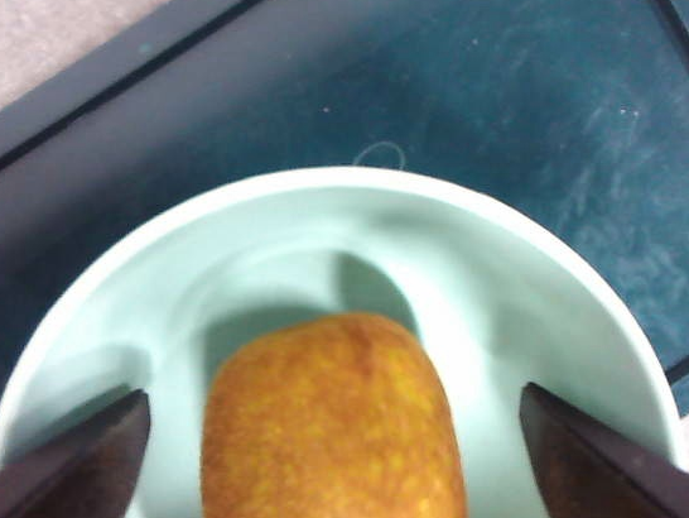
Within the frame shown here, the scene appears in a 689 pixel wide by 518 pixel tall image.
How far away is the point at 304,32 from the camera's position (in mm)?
155

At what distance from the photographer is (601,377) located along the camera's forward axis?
111 mm

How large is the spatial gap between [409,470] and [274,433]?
1.07 inches

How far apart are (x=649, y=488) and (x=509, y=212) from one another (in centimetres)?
4.8

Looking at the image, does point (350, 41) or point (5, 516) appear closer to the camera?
point (5, 516)

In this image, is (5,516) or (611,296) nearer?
(5,516)

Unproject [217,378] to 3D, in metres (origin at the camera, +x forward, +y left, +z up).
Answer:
(0.127, 0.028, -0.027)

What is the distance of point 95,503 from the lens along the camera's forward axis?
9.9cm

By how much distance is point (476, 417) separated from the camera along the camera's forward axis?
5.91 inches

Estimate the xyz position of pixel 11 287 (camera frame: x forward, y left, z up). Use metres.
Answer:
(0.156, 0.091, -0.008)

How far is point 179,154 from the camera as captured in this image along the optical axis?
0.16 meters

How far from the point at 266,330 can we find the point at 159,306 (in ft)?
0.10

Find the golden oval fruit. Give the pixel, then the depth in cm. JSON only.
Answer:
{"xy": [336, 447], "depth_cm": 10.9}

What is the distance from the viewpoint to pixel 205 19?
0.15m

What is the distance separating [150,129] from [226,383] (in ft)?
0.25

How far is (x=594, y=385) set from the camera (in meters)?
0.11

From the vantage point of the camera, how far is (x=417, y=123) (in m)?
0.16

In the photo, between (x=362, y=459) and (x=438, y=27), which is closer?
(x=362, y=459)
